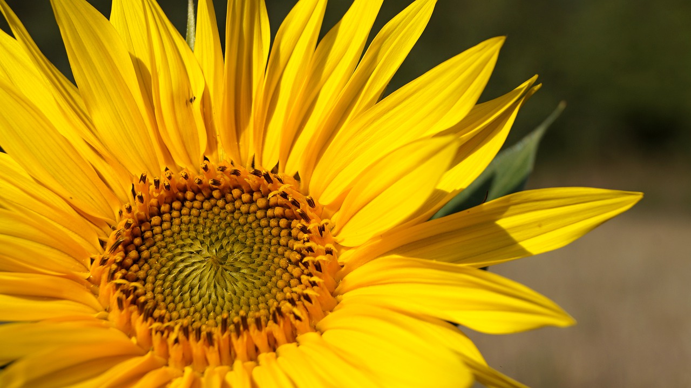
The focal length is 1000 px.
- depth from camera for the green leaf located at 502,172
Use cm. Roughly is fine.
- ~32cm
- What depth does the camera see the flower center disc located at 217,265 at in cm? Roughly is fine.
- ~32cm
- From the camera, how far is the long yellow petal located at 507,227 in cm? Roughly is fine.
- ~28cm
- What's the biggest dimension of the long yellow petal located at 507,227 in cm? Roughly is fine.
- ~8cm
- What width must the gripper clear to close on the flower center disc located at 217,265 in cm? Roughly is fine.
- ~8cm
